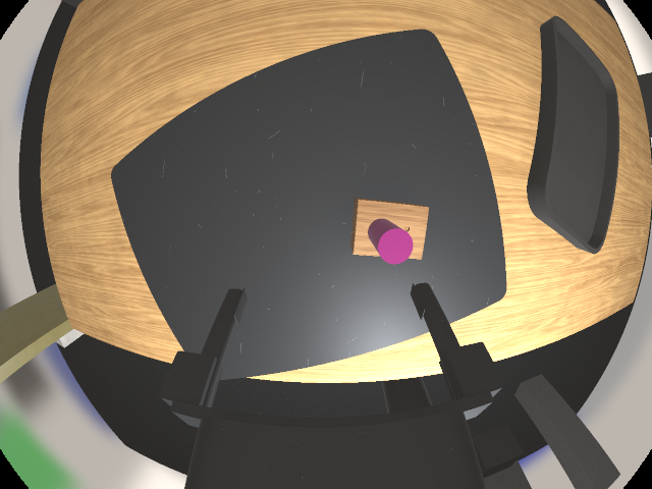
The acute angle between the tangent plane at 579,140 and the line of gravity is 90 deg.
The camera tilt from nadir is 14 deg.
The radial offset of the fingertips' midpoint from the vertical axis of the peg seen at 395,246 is 5.2 cm.
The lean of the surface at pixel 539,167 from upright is 0 deg.
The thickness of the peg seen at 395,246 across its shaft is 2.7 cm.
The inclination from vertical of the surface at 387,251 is 90 deg.
